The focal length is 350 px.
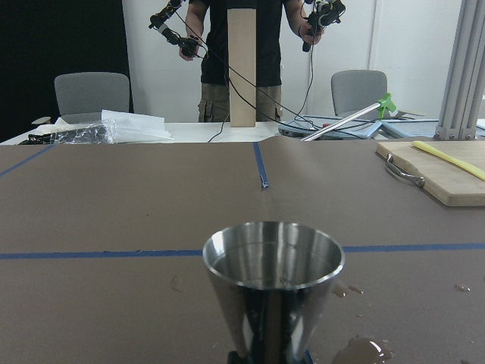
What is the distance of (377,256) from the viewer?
0.329m

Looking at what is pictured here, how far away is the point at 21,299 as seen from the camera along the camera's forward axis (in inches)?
11.04

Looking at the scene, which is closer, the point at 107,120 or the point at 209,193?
the point at 209,193

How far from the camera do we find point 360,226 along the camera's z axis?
0.381 metres

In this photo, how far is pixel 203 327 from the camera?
250 mm

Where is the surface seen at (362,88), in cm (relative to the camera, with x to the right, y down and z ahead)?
(75.5, -60.3, 222.4)

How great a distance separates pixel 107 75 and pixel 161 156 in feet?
6.010

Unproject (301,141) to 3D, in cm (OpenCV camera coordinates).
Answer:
(11.7, -8.5, 70.1)

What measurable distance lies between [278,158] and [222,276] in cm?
44.8

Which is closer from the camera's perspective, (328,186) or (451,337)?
(451,337)

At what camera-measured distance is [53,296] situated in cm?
28.2

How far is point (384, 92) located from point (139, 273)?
2.345 m

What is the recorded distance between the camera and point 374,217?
15.72 inches

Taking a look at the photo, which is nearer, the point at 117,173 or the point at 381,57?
the point at 117,173

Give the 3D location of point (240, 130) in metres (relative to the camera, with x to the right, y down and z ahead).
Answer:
(-0.008, -0.195, 1.273)

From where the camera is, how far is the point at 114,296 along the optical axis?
0.282 m

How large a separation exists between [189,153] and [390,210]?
0.364m

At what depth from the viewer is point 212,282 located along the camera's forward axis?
182 mm

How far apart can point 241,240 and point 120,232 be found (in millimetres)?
210

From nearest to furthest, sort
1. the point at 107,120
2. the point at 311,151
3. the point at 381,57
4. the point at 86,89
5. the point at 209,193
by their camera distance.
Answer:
the point at 209,193
the point at 311,151
the point at 107,120
the point at 86,89
the point at 381,57

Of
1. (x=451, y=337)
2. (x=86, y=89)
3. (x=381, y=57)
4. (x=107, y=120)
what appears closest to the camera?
(x=451, y=337)

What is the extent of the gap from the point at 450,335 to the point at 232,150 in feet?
1.565

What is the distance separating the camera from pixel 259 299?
16.3 cm
